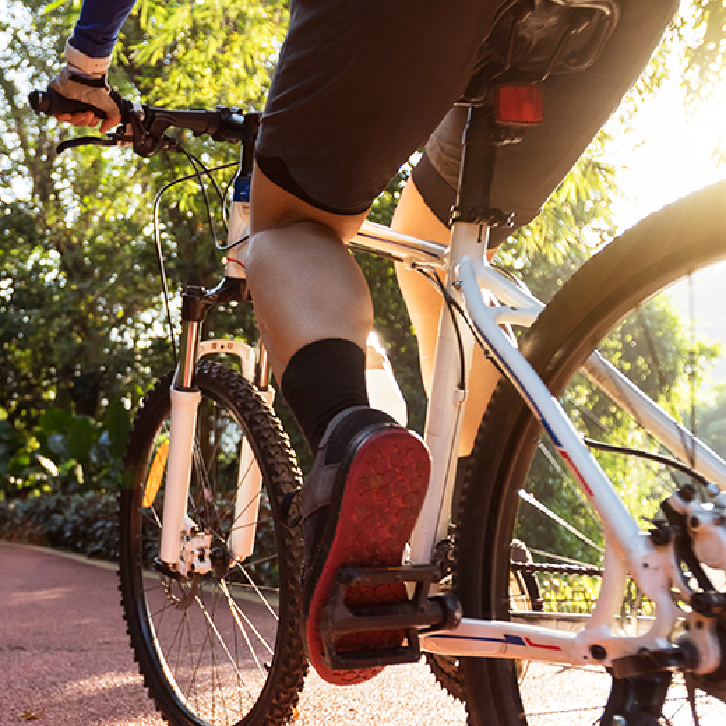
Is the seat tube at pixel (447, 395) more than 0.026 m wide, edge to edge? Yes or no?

Yes

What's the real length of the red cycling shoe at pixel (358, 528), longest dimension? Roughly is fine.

Around 0.3 m

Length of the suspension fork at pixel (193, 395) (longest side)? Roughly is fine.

Around 0.7 m

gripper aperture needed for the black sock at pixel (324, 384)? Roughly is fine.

Around 0.1 m

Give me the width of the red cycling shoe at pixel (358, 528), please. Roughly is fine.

Around 0.1 m

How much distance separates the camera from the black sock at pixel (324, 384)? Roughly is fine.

Around 1.2 m

